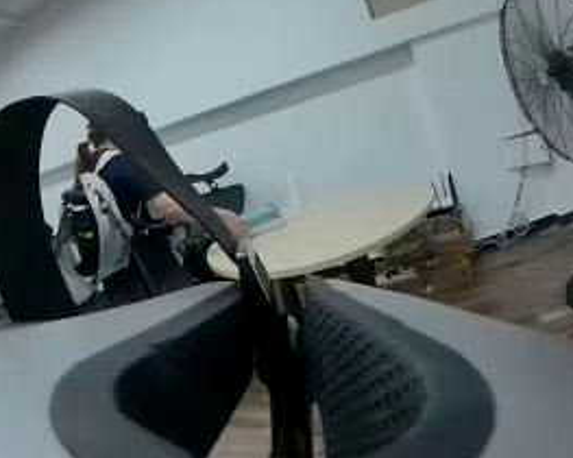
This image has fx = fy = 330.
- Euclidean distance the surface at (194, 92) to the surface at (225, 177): 0.69 m
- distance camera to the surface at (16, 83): 2.68 m
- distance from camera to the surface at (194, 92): 2.27 m
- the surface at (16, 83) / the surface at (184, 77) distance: 2.16 m
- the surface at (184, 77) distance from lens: 2.24 m
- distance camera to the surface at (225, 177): 2.49 m
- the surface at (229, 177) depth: 2.49 m
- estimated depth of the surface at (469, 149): 2.02 m
